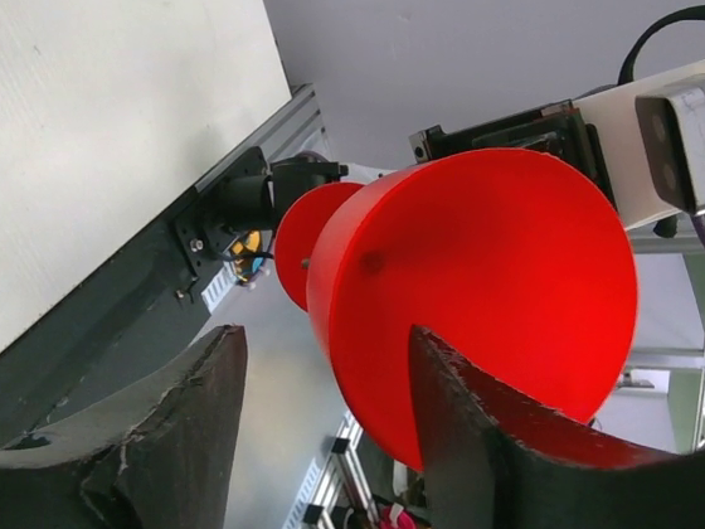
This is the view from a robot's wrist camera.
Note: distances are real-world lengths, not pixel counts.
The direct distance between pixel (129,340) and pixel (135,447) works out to 0.458 m.
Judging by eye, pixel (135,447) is 0.066 m from the camera.
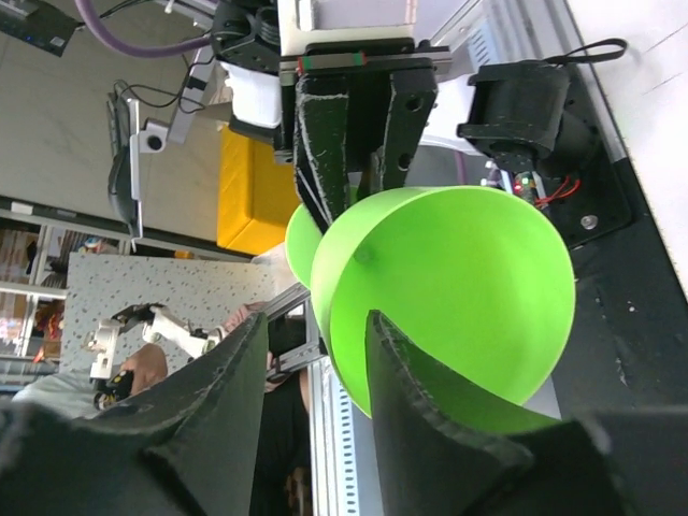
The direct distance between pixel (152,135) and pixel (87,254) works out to 1.934 m.
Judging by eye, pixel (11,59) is 2.227 m from the camera.
